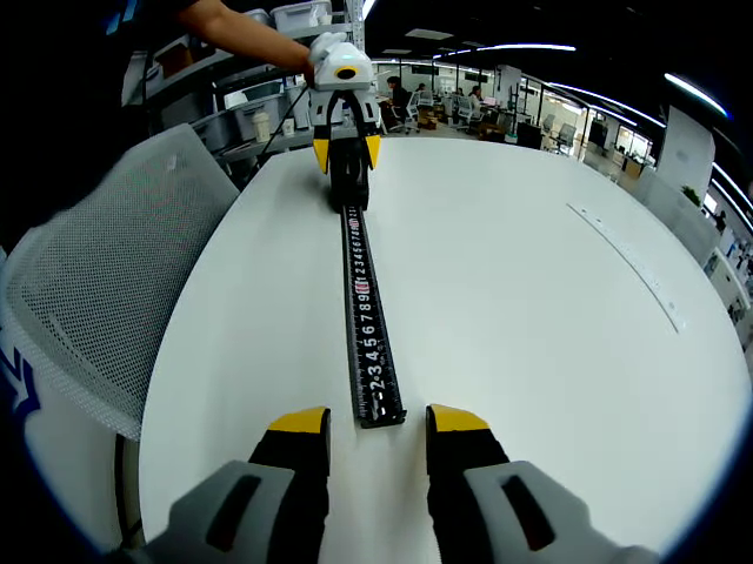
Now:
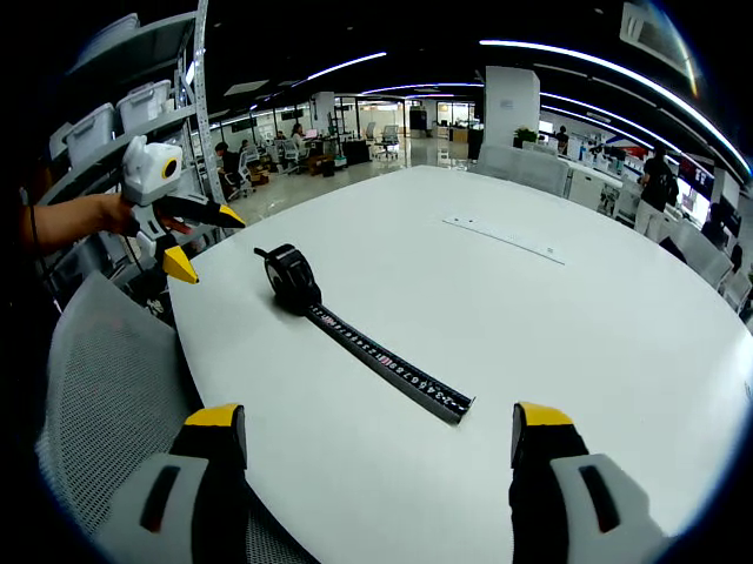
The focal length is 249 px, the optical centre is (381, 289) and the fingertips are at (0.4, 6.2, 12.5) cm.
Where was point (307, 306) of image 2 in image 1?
[348, 204]
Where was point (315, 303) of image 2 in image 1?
[358, 206]
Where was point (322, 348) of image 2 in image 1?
[328, 249]
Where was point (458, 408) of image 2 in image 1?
[380, 408]
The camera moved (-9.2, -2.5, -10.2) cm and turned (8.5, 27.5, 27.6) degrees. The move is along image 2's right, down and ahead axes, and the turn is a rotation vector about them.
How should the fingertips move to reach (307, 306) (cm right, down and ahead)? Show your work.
Same point in image 1: (348, 204)
Lens distortion: small
Without the rotation = (348, 204) rotated by (-8.5, -27.5, -27.6) degrees = (177, 290)
Disparity in x = 177 - 307 = -130 px
Pixels from centre = 177 - 381 = -204 px
Depth = (focal length * move right - pixels from centre * move ahead) / disparity = (249 * (-9.2) - (-204) * (-10.2)) / (-130) = (-2290.8 - 2080.8) / (-130) = -4371.6 / (-130) = 33.6 cm
Right of the camera ~ -10.2 cm
Down from the camera ~ 2.3 cm
From the fingertips = (right, down, depth) - fingertips = (-10.2, 2.3, 33.6) - (0.4, 6.2, 12.5) = (-10.6, -3.9, 21.1) cm
If I closed now, would that point be between the fingertips? no
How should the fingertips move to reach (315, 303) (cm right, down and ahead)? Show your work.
Same point in image 1: (358, 206)
Lens distortion: small
Without the rotation = (358, 206) rotated by (-8.5, -27.5, -27.6) degrees = (192, 287)
Disparity in x = 192 - 315 = -123 px
Pixels from centre = 192 - 381 = -189 px
Depth = (focal length * move right - pixels from centre * move ahead) / disparity = (249 * (-9.2) - (-189) * (-10.2)) / (-123) = (-2290.8 - 1927.8) / (-123) = -4218.6 / (-123) = 34.3 cm
Right of the camera = (x - centre x) * depth / focal length = (315 - 381) * 34.3 / 249 = -9.1 cm
Down from the camera = (y - centre y) * depth / focal length = (303 - 289) * 34.3 / 249 = 1.9 cm
From the fingertips = (right, down, depth) - fingertips = (-9.1, 1.9, 34.3) - (0.4, 6.2, 12.5) = (-9.5, -4.3, 21.8) cm
If I closed now, would that point be between the fingertips? no
